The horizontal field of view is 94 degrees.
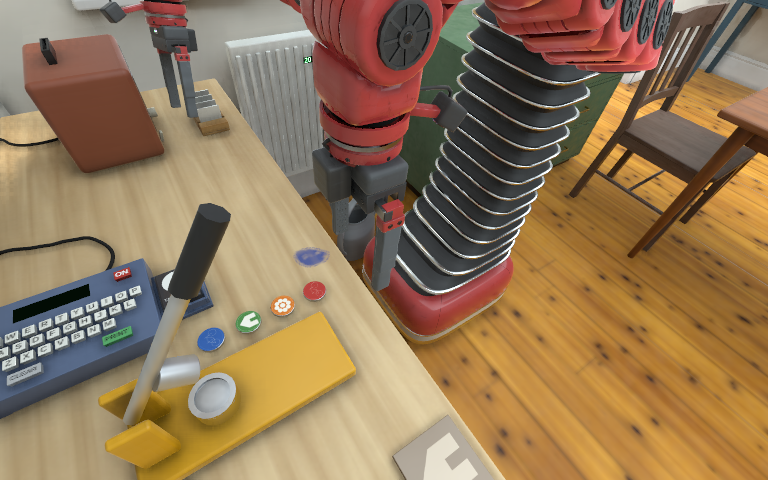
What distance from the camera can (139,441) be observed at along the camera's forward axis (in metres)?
0.357

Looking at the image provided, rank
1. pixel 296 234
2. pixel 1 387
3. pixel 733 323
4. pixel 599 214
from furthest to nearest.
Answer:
pixel 599 214, pixel 733 323, pixel 296 234, pixel 1 387

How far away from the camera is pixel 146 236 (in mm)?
650

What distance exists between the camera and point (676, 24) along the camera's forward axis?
139.0cm

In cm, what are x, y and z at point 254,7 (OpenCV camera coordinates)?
(-43.7, -78.4, 121.8)

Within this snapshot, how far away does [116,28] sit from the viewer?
1060 mm

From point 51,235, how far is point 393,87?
71.8 centimetres

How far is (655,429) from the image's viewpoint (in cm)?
124.1

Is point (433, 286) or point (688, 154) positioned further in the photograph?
point (688, 154)

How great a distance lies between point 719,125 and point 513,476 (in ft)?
10.292

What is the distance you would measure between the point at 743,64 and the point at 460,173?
3.870 meters

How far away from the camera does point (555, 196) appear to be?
2.042m

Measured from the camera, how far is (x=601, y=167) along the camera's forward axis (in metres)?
2.264

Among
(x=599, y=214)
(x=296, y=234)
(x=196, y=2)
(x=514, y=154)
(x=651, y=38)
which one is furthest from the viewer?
(x=599, y=214)

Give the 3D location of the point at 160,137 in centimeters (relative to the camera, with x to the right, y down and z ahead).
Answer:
(-49.8, -22.8, 80.5)

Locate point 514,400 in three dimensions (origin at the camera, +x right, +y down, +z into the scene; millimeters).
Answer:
(460, 565, 1272)

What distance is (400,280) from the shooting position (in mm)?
1296

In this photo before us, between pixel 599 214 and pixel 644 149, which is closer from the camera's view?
pixel 644 149

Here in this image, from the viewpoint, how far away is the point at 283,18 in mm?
1291

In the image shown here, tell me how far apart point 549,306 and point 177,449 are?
4.839ft

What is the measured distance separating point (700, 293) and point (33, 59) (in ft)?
7.816

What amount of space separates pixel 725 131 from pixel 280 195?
344.9 centimetres

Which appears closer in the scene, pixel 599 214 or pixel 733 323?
pixel 733 323
